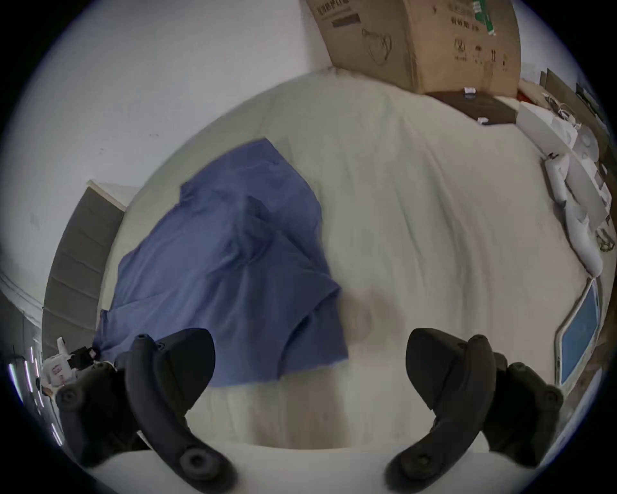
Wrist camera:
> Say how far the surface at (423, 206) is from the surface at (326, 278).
Roughly 11.9 centimetres
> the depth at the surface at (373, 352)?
Roughly 11.8 centimetres
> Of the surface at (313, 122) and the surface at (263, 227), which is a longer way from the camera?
The surface at (313, 122)
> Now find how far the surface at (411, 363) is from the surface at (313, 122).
Roughly 37.3 centimetres
